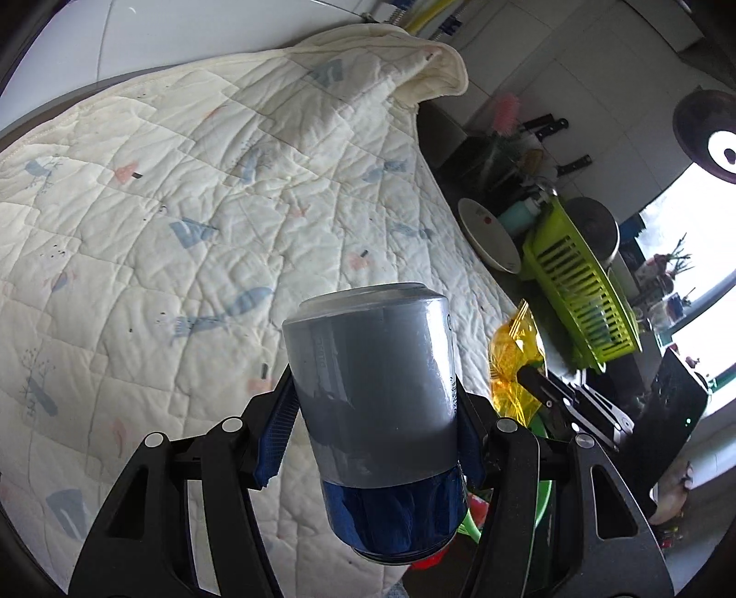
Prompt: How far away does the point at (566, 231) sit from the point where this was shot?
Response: 44.9 cm

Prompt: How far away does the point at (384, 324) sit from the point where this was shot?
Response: 8.2 cm

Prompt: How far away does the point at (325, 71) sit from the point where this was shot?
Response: 26.0 cm

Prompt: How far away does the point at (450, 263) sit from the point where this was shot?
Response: 41.2 cm

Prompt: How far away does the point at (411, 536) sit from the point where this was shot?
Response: 7.6 cm

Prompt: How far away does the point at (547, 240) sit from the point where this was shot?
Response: 49.0 cm

